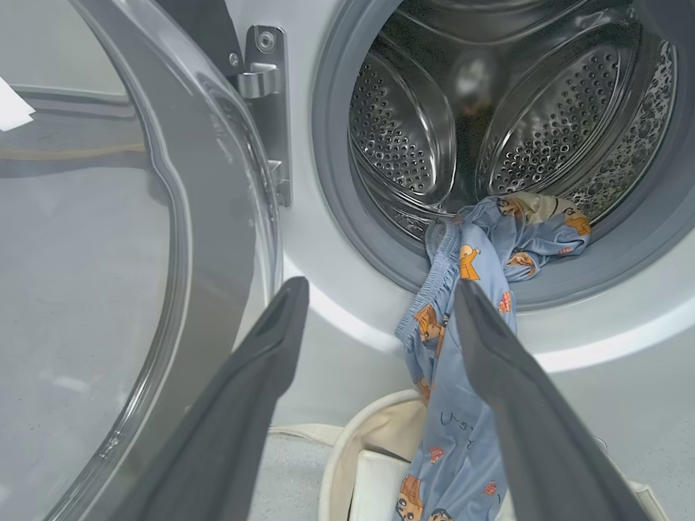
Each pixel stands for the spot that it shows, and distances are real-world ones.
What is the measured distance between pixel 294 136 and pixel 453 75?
16.33 inches

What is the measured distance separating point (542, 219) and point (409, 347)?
0.722ft

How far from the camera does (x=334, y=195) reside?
33.6cm

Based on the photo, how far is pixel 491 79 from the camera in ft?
1.893

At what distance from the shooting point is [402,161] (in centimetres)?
67.2

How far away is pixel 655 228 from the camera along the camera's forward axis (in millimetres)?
292

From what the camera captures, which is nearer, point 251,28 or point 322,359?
point 251,28

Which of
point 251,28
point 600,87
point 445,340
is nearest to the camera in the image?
point 251,28

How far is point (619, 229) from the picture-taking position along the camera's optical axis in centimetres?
33.7

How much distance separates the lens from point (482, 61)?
56.6 centimetres

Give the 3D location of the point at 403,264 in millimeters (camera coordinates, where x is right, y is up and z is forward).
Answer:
(60, -4, 395)

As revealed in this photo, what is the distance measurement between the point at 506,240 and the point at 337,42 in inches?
10.68

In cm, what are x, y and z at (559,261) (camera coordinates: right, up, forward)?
(23.1, -0.2, 37.9)

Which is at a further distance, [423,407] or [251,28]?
[423,407]

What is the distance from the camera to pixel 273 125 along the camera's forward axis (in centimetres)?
30.3

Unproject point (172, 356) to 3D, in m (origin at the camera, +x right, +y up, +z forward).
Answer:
(-0.111, -0.062, 0.252)

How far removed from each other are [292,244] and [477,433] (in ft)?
0.865

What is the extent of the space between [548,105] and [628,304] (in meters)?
0.390

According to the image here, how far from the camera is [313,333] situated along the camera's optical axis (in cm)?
42.6

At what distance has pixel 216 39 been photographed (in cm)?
21.8

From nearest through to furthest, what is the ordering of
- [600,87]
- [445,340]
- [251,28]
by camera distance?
[251,28] < [445,340] < [600,87]

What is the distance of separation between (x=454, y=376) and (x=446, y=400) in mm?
31

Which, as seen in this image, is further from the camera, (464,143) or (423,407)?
(464,143)
